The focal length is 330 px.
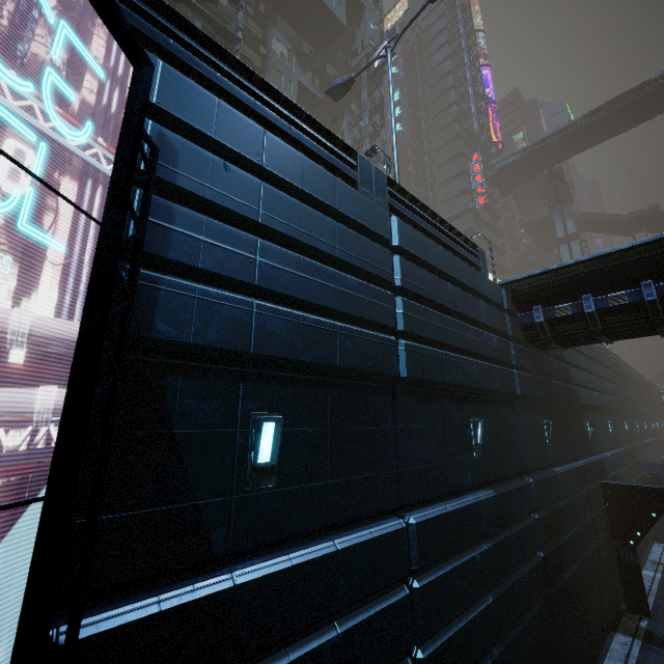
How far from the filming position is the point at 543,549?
9.41 meters

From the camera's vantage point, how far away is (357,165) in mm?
7266

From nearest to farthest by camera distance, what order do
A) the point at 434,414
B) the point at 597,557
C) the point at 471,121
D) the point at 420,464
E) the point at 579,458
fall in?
1. the point at 420,464
2. the point at 434,414
3. the point at 597,557
4. the point at 579,458
5. the point at 471,121

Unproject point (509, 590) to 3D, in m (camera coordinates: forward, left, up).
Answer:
(7.44, -3.99, -5.80)

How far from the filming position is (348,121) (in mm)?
32531

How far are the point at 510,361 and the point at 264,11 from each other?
112 ft

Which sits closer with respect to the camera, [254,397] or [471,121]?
[254,397]

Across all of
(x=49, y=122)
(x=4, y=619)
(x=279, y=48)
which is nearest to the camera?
(x=4, y=619)

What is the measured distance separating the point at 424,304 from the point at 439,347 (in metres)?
1.04

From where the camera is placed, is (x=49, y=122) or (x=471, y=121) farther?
(x=471, y=121)

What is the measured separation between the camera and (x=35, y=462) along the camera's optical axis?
2818 millimetres

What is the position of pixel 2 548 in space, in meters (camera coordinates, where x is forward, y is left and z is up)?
(2.60, 2.58, -1.69)

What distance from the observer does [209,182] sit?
4254mm

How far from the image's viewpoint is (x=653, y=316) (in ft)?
29.8

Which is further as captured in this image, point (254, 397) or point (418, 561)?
point (418, 561)

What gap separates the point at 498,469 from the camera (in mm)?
8711

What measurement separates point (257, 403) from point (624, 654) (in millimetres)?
16144

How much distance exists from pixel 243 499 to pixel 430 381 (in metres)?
4.41

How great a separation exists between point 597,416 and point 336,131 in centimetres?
3242

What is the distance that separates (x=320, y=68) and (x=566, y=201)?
117 feet

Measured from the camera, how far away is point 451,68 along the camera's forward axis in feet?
163

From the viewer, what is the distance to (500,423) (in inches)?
368

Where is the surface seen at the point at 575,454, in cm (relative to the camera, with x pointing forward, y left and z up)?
(1377, -1009, -510)
